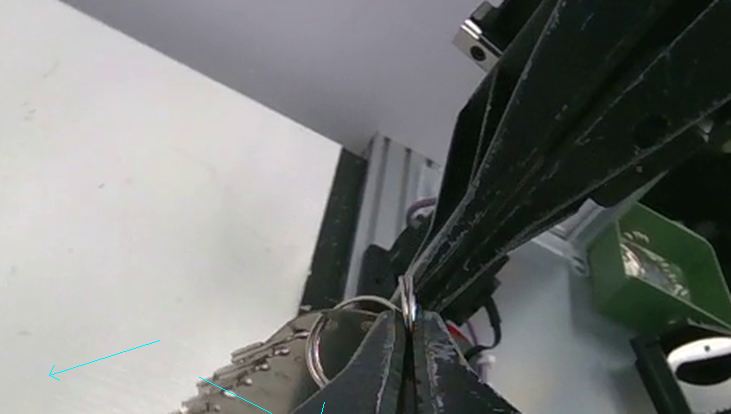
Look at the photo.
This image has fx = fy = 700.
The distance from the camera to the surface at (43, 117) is 0.602 m.
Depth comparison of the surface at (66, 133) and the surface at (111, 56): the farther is the surface at (111, 56).
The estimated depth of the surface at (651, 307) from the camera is 0.791 m.
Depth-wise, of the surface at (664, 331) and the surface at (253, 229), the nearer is the surface at (253, 229).
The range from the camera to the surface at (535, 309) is 0.750 m.
